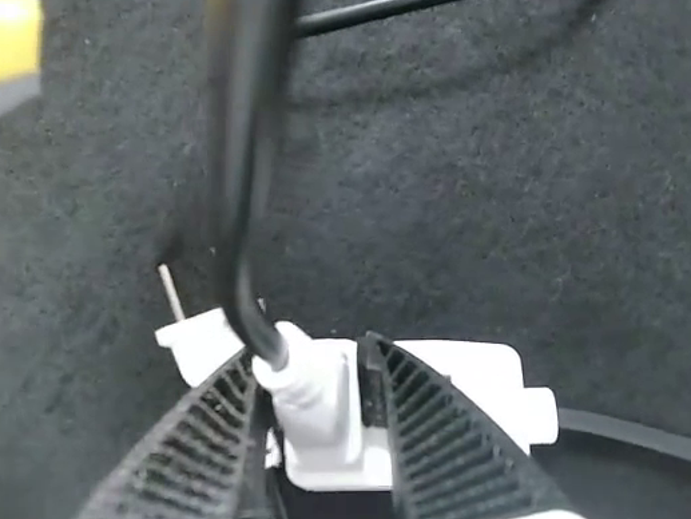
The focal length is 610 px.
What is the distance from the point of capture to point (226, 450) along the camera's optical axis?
92 millimetres

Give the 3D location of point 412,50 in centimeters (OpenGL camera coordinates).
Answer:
(1.7, 5.5, -15.9)

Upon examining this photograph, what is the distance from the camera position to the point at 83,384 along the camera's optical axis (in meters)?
0.149

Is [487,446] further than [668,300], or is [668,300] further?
[668,300]

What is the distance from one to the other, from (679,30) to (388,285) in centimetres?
9.8

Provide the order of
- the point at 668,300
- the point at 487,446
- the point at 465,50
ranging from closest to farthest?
the point at 487,446 < the point at 668,300 < the point at 465,50

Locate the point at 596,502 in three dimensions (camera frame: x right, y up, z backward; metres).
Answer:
(0.055, -0.053, -0.129)

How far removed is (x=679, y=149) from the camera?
0.474ft

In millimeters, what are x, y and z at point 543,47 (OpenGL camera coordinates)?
(51, 54, -155)

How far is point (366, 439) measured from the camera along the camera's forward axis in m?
0.119

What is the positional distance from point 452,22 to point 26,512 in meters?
0.160

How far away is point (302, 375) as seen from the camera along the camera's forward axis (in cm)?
10.0

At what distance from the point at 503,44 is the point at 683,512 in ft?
0.387

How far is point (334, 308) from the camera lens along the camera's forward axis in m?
0.146

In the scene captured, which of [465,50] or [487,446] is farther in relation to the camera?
[465,50]

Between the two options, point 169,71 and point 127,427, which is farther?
point 169,71

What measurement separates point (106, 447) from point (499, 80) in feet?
0.430

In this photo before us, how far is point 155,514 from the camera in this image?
8.2 centimetres

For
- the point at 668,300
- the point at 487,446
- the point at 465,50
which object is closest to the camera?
the point at 487,446

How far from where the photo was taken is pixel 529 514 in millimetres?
79

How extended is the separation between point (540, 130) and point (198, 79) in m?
0.090

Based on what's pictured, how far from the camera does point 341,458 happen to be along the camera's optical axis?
11.7 cm

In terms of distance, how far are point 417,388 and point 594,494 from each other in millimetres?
56
